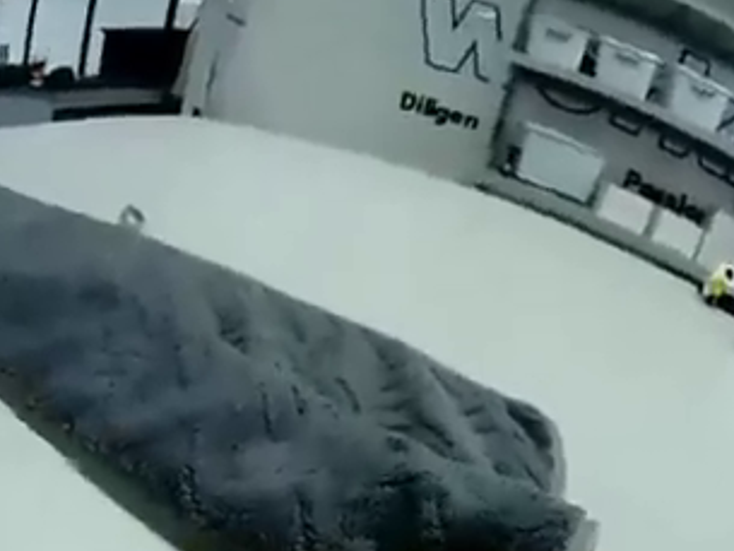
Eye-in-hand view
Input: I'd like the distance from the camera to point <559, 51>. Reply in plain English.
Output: The camera's distance to point <559, 51> comes out to 6.7 feet.
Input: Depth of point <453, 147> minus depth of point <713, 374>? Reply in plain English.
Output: The front-to-back separation from point <713, 374> back to point <453, 147> is 7.5 feet.
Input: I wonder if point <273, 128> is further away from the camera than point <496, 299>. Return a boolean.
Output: true
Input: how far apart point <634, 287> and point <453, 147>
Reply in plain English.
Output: Point <453, 147> lies at a distance from point <634, 287> of about 7.1 feet.
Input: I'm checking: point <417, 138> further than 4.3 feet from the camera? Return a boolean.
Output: true
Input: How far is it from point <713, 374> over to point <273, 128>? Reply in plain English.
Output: Measured in 3D, the distance from point <713, 374> to point <273, 128> is 9.2 feet.
